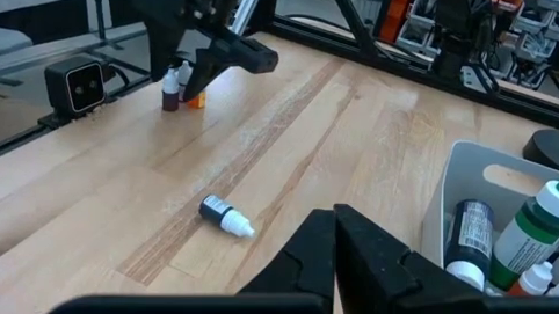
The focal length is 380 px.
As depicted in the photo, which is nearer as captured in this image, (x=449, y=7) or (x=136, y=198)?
(x=136, y=198)

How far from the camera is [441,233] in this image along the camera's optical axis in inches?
10.11

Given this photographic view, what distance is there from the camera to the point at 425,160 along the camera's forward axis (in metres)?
0.447

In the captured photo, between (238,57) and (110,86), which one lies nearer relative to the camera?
(238,57)

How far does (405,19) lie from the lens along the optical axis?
2.340m

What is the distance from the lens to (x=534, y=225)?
0.265m

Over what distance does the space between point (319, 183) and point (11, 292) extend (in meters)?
0.253

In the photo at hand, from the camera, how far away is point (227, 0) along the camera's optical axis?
1.175 ft

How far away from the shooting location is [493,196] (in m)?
0.336

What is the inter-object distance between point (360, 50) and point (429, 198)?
380 mm

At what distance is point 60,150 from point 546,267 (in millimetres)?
410

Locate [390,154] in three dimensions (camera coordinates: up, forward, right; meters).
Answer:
(0.003, 0.443, 0.133)

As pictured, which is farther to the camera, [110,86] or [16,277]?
[110,86]

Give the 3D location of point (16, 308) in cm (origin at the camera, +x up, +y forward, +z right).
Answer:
(-9.0, 22.8, -15.5)

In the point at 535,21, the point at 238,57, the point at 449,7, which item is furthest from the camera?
the point at 535,21

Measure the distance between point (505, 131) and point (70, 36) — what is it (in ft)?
8.056

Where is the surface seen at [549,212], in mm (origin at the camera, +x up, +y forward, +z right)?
(-39, 255, 191)

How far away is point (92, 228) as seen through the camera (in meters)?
0.284

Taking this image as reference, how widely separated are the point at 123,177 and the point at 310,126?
22.5 centimetres

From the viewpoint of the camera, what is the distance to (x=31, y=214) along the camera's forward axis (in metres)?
0.285

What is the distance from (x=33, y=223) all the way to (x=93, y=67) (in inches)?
6.96

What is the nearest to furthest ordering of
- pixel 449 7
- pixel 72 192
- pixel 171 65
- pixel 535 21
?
1. pixel 72 192
2. pixel 171 65
3. pixel 449 7
4. pixel 535 21

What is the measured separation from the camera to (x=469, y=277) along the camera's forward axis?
0.869ft
